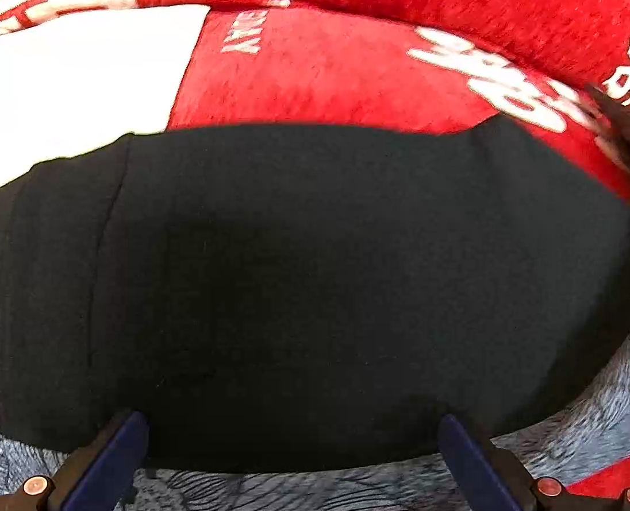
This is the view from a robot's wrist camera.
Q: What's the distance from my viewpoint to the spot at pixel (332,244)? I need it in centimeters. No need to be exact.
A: 14 centimeters
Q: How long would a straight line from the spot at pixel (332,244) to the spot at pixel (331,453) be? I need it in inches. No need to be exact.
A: 3 inches
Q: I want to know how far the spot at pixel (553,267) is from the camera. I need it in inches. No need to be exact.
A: 6 inches
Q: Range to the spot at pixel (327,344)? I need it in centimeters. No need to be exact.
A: 12 centimeters
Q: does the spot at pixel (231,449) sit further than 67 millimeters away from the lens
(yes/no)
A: yes
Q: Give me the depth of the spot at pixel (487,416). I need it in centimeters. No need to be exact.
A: 12 centimeters
